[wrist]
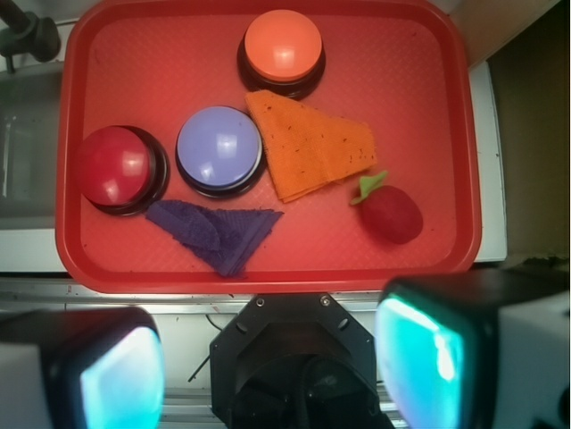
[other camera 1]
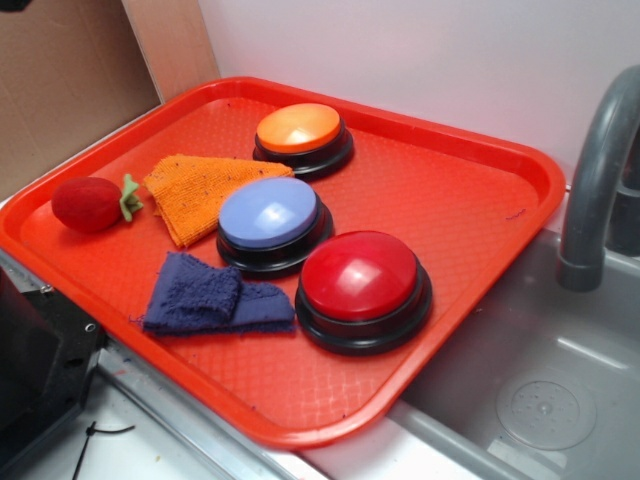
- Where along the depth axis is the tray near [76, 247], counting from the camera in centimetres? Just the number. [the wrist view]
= 28.8
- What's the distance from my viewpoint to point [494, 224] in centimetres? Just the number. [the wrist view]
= 30.3
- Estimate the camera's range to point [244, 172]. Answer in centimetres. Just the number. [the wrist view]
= 26.6
